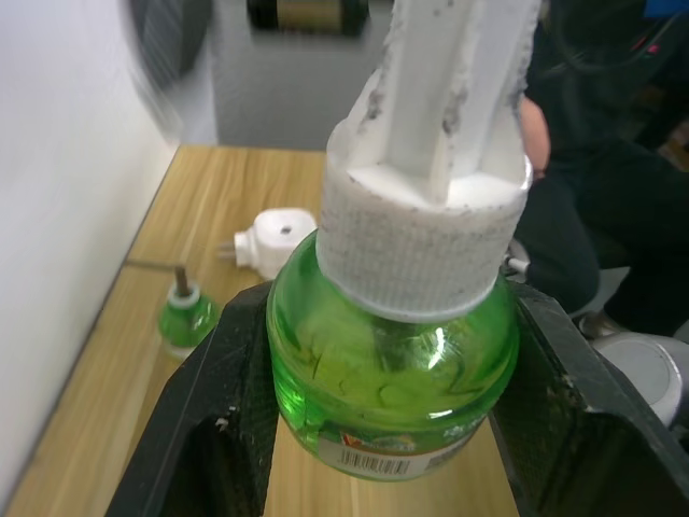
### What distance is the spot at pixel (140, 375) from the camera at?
About 295 millimeters

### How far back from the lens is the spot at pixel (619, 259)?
About 904 millimeters

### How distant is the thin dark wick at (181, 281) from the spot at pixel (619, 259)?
About 942 millimeters

